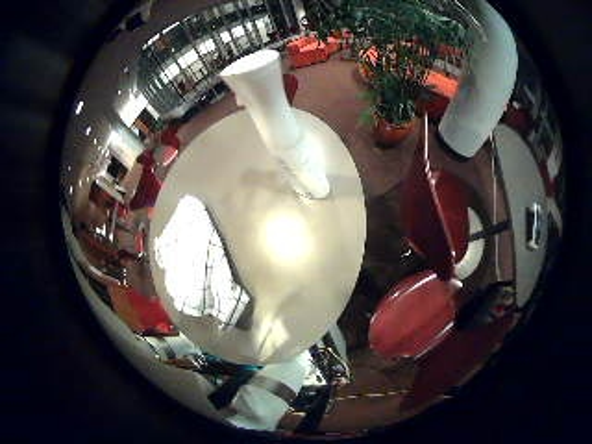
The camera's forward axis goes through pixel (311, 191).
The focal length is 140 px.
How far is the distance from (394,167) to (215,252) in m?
1.40

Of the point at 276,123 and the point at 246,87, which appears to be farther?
the point at 276,123

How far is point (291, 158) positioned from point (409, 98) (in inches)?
42.81

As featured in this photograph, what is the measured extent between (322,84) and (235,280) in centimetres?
284.4

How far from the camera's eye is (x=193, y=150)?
55.7cm

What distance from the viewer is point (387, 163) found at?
1.24m

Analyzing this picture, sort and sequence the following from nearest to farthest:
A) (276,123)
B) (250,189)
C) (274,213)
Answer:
(276,123), (274,213), (250,189)

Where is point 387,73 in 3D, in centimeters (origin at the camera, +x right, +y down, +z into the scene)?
(46.1, -71.6, 66.8)

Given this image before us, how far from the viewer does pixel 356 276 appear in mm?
225

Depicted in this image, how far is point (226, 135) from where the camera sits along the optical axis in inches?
20.47

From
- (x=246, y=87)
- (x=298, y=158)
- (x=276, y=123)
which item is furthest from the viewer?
(x=298, y=158)

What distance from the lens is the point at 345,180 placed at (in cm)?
31.8

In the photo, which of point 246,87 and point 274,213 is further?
point 274,213

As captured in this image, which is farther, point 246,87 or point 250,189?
point 250,189

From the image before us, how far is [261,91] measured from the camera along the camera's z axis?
0.10 m

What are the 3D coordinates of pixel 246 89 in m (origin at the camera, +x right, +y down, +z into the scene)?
(-0.059, -0.082, 0.098)

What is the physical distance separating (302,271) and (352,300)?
0.94 metres

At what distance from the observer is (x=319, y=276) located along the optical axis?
9.34 inches

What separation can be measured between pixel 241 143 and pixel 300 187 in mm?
348

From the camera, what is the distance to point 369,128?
1485mm

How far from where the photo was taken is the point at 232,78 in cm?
8.5

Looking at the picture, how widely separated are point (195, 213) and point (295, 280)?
0.35m

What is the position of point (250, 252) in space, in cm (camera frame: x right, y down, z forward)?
(-14.7, 15.3, 27.9)
